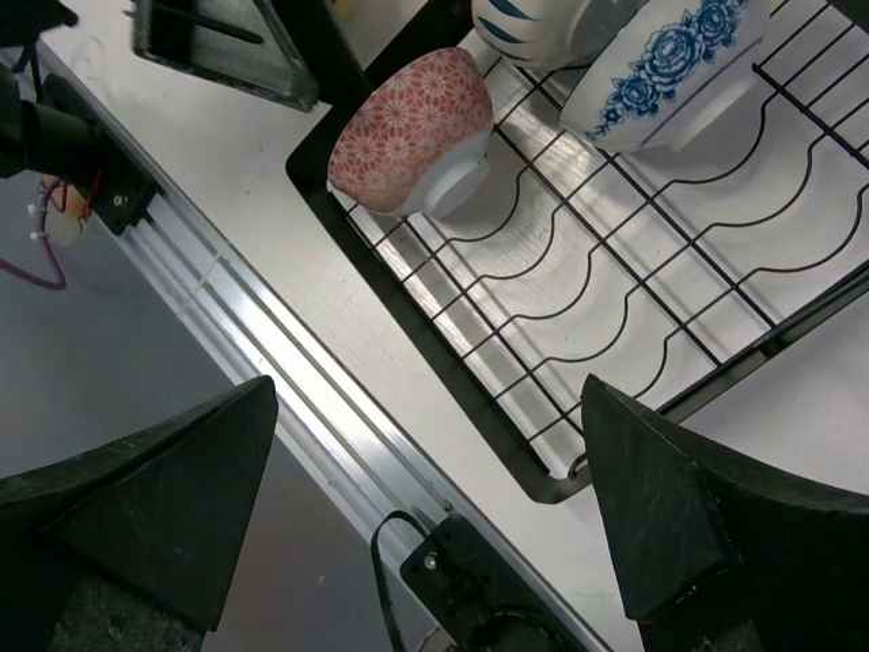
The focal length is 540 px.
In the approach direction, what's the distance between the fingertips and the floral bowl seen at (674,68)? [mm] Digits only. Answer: 162
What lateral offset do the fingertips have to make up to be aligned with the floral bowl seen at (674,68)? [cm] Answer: right by 10.8
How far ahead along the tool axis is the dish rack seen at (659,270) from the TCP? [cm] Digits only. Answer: 15.8
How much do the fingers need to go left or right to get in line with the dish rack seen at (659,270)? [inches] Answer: right by 5.4
